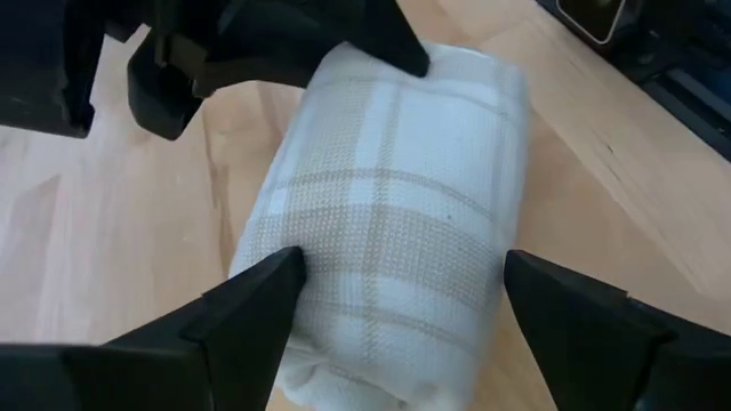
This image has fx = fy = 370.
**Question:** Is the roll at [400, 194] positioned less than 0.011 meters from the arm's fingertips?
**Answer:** no

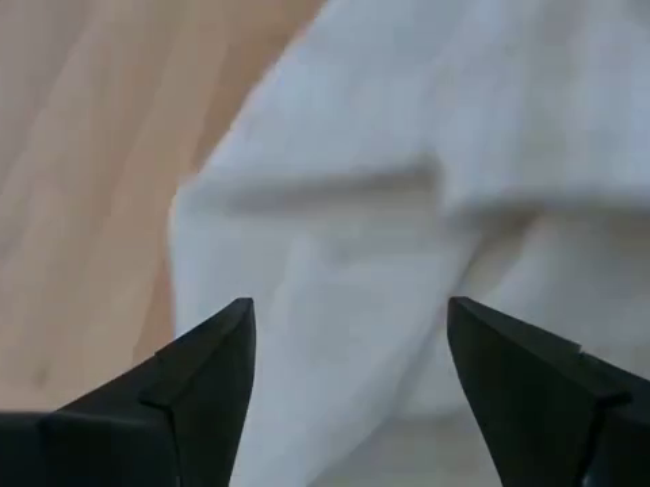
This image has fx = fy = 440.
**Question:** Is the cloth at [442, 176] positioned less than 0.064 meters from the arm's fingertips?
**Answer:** no

